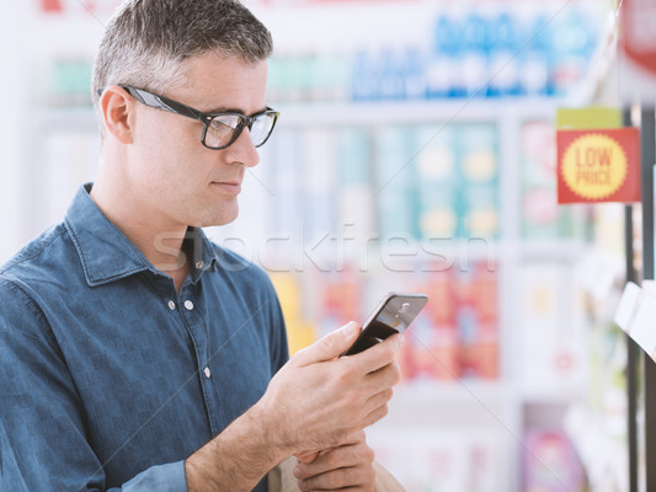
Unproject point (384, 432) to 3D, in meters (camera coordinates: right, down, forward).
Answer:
(0.30, 0.98, 3.60)

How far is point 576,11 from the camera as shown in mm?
3395

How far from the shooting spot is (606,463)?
2117 mm

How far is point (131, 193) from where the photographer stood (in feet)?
4.78

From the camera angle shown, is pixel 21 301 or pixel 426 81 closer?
pixel 21 301

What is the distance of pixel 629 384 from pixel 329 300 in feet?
6.39

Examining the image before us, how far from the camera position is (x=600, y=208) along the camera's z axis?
8.56 ft

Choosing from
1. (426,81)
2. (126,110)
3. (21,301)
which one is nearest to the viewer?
(21,301)

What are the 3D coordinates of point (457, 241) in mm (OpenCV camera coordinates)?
(639, -21, 3377)

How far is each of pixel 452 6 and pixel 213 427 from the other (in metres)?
2.97

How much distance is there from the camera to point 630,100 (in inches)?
59.2

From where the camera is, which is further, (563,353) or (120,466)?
(563,353)

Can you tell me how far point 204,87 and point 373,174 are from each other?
2.09 m

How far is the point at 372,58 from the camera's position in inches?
133

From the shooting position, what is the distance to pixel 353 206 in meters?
3.41

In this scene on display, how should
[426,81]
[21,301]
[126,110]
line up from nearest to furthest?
[21,301] → [126,110] → [426,81]

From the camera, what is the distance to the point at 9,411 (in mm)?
1140

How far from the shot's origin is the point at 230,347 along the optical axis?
1.50 m

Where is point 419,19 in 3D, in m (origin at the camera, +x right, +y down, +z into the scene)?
(0.51, -1.28, 3.84)

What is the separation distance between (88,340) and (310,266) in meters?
2.28

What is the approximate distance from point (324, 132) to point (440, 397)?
1.46 metres

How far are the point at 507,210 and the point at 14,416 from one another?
2.67m

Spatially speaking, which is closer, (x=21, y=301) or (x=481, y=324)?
(x=21, y=301)
